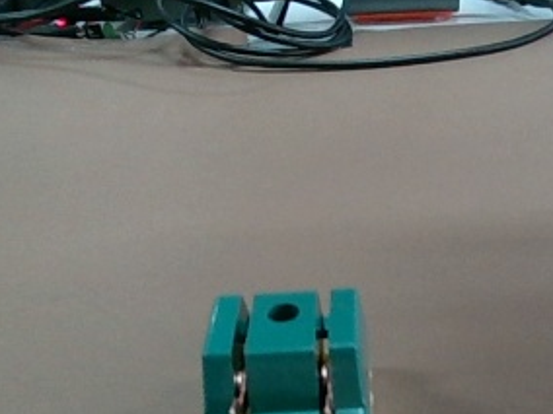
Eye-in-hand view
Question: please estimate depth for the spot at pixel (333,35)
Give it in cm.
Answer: 56.4 centimetres, roughly.

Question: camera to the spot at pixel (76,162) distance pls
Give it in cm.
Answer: Looks like 42.7 centimetres.

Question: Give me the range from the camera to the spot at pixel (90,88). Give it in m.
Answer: Estimated at 0.531 metres.

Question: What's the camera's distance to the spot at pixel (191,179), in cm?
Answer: That's 39.3 centimetres.

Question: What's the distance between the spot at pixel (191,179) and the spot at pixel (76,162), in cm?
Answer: Straight line: 7.4 centimetres.

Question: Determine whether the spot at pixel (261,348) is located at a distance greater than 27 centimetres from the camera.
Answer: Nope

